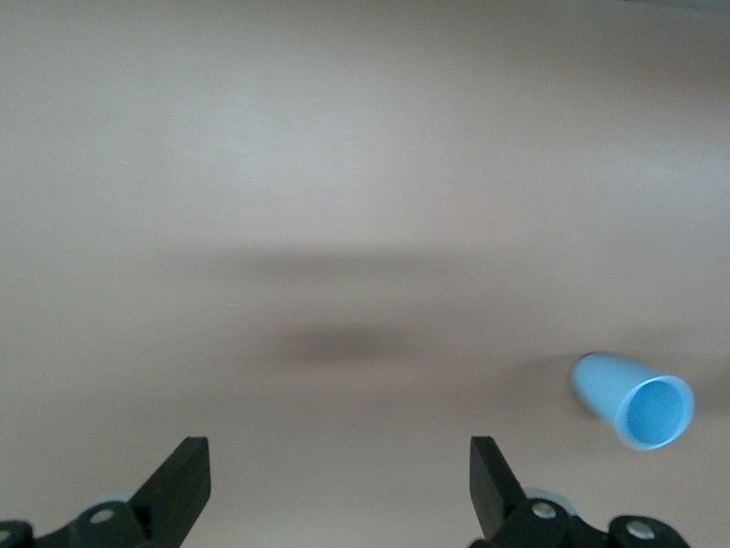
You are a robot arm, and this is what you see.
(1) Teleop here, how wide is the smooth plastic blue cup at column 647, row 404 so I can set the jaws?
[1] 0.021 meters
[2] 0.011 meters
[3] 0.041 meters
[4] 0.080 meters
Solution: [4]
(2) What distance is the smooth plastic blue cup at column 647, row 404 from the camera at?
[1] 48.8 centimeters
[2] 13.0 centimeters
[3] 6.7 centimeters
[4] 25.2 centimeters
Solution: [1]
